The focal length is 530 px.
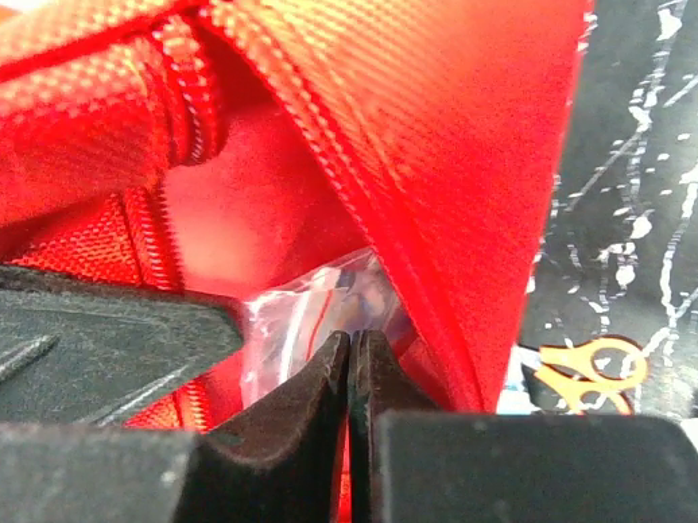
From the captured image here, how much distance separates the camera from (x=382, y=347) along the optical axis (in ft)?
0.410

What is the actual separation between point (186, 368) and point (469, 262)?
0.063m

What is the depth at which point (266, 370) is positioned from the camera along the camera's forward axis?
132 mm

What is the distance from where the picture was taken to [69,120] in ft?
0.238

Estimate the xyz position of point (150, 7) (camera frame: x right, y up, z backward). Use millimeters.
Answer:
(-25, 32, -70)

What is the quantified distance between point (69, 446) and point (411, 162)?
60 mm

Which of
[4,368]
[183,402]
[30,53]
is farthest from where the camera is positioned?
[183,402]

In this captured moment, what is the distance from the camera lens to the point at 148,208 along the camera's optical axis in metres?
0.098

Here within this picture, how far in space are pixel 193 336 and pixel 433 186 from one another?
60 millimetres

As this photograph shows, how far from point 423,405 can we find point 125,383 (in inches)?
2.47

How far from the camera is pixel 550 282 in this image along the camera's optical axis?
0.250 m

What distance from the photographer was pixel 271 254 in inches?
4.48

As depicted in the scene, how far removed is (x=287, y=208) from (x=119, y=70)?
0.042 meters

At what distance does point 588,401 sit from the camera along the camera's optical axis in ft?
0.790

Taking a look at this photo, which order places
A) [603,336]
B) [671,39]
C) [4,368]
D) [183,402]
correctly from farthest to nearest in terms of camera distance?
[603,336] > [671,39] > [183,402] > [4,368]

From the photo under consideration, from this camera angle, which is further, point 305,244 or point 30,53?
point 305,244

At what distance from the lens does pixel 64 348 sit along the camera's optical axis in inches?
4.05

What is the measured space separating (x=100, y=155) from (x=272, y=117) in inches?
1.06

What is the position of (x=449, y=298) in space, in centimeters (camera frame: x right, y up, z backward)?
(1.8, -0.7, -9.5)

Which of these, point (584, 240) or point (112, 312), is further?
point (584, 240)

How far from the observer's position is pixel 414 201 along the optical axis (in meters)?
0.083

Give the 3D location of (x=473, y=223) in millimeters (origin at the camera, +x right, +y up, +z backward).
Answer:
(22, 7, -93)

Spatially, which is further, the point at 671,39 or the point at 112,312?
the point at 671,39
